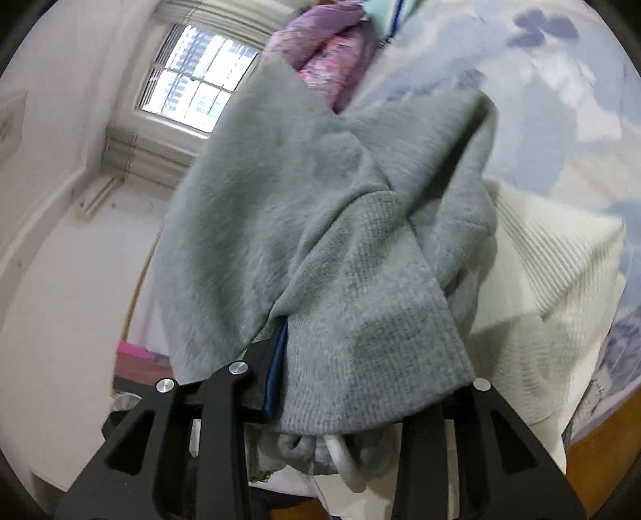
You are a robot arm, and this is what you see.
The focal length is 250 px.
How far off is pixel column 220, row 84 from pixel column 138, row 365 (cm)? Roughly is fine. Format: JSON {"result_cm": 343}
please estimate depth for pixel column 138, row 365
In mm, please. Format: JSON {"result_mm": 1430}
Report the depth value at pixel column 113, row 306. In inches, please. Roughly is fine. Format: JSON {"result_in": 74}
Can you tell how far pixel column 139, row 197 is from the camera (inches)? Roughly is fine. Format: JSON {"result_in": 122}
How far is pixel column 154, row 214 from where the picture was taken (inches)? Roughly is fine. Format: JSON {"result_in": 123}
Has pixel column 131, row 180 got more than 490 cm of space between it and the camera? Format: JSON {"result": false}
